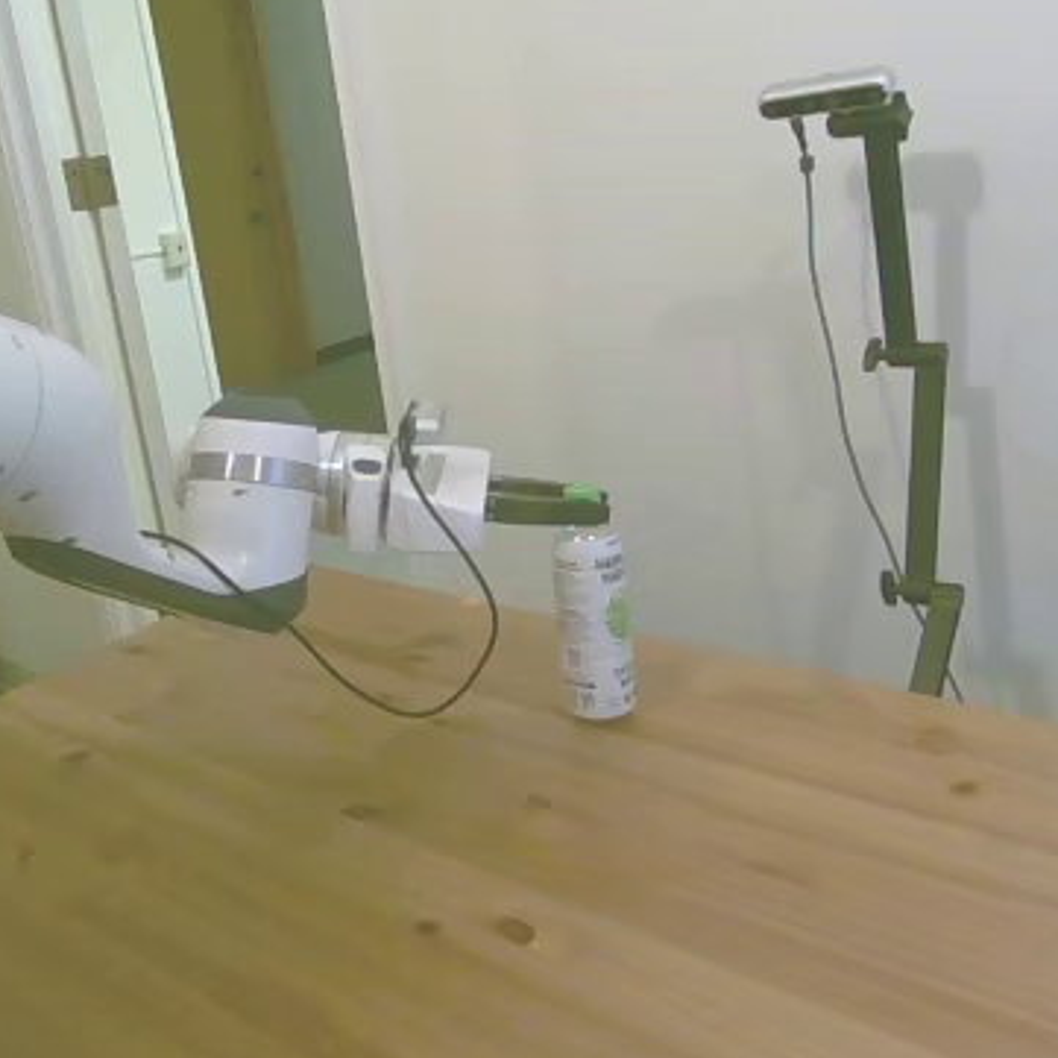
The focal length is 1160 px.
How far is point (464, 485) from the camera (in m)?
0.920
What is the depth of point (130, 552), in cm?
74.5
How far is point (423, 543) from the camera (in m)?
0.868
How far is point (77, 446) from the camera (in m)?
0.692
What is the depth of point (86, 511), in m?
0.707
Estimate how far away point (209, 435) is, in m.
0.845
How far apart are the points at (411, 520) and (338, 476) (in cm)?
8.7
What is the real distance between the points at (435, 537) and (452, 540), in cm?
1.3
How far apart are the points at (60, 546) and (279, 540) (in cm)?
17.4
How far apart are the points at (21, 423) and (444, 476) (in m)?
0.375
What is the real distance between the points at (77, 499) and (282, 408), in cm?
19.1
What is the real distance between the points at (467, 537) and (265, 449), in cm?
16.2
